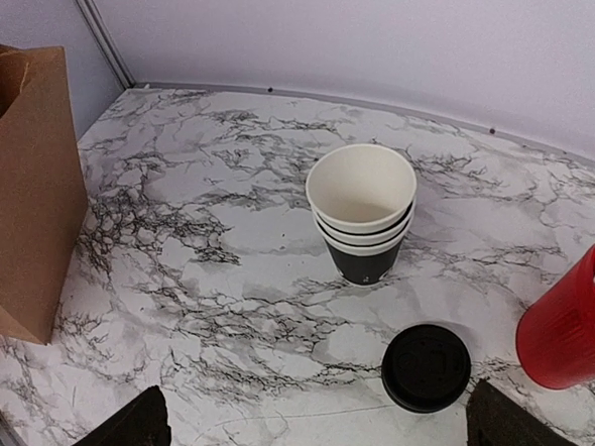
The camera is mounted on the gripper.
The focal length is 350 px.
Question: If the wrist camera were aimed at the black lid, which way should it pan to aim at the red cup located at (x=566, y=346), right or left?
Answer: right

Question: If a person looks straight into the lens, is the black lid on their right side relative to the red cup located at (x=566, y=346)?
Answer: yes

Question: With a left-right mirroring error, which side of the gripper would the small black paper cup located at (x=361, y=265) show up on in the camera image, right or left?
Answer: left

